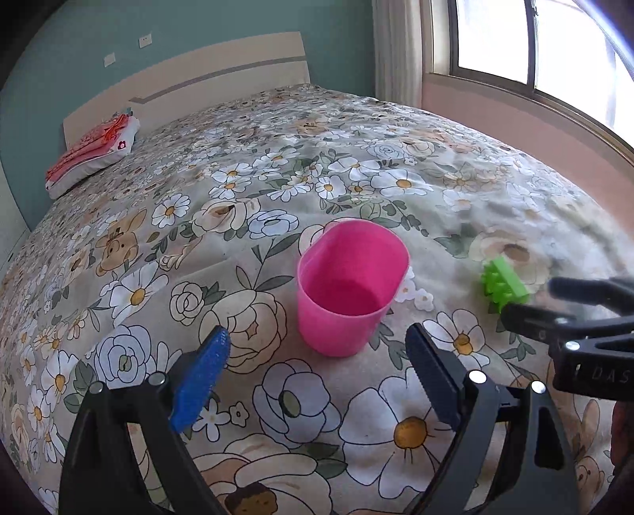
Please report the distance between the lens and the cream headboard @ [198, 83]. (Unit: cm) Tell me briefly. I'd estimate 107.1 centimeters.
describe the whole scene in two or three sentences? it's a bedroom with a big bed covered in a floral sheet, with a cream headboard against a teal wall and a window on the right. a pink cup stands on the bed, with black gripper jaws around it and a bright green piece and a blue piece nearby. a white and red bundle sits near the headboard.
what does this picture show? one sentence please a pink cup and a small green toy-like piece are on a flowered bed, with black gripper jaws reaching in from the front and right.
Find the depth of the pink plastic cup @ [351, 285]. (Unit: cm) Tell me briefly. 16.5 centimeters or so.
Determine the distance from the brick @ [503, 279] to the pink plastic cup @ [351, 285]. (Unit: cm) Tell me briefly. They're about 11.9 centimeters apart.
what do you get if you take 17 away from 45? 45 minus 17 is 28.
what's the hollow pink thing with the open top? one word cup
